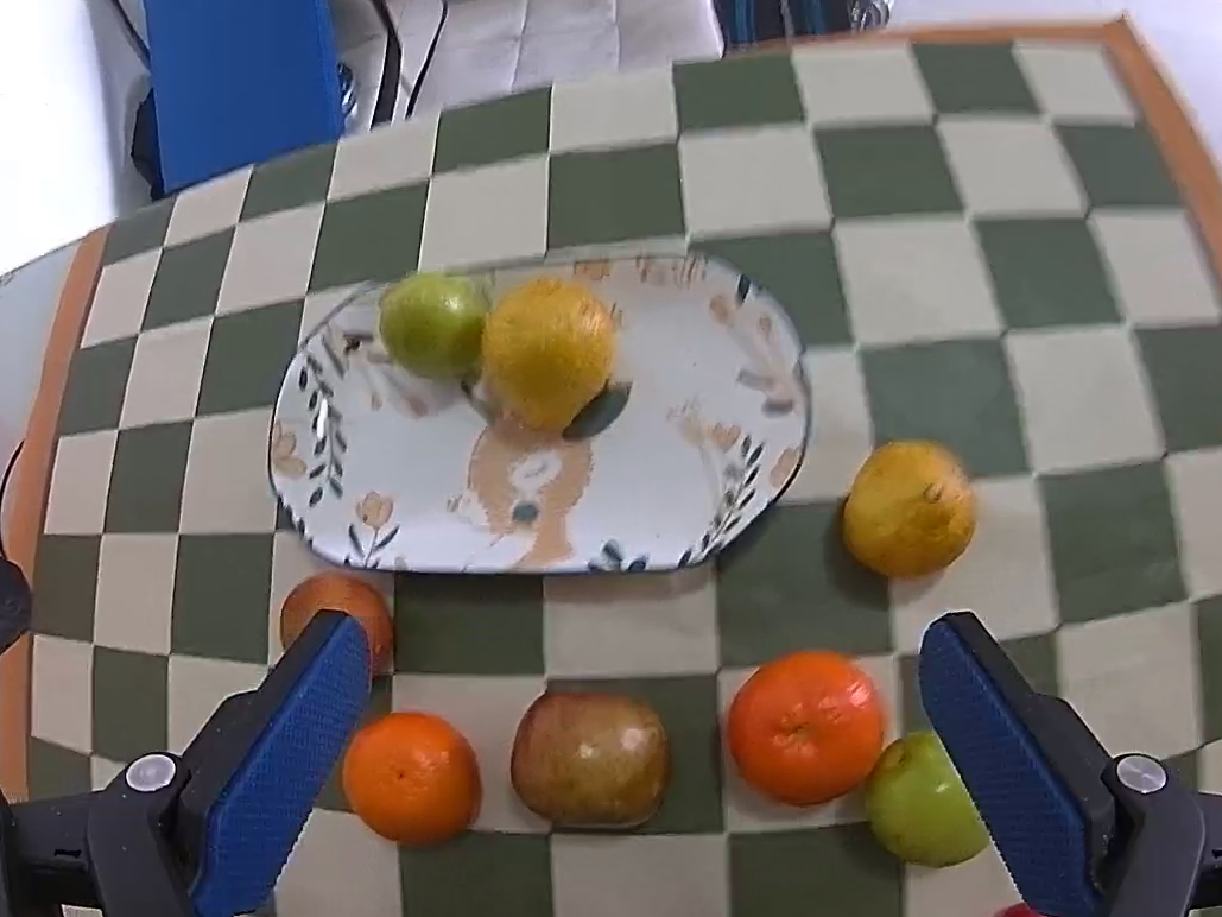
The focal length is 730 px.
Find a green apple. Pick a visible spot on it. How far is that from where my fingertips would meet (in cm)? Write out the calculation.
Where the fingertips would meet: at (647, 618), depth: about 12.9 cm
Green apple: at (435, 321), depth: about 32.8 cm
Forward = object depth - fingertip depth = 32.8 - 12.9 = 19.9 cm
Right of the fingertips: about -9.6 cm
Down from the fingertips: about -8.1 cm
Straight-line distance = sqrt(forward^2 + right^2 + down^2) = sqrt(19.9^2 + (-9.6)^2 + (-8.1)^2) = 23.5 cm
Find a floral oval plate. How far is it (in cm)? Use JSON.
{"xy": [658, 488], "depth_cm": 33.5}
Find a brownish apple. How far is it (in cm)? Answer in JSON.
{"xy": [590, 757], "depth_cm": 25.8}
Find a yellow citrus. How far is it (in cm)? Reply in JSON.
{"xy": [549, 353], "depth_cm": 31.0}
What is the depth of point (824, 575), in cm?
31.8
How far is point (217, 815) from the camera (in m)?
0.065
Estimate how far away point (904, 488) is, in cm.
27.4
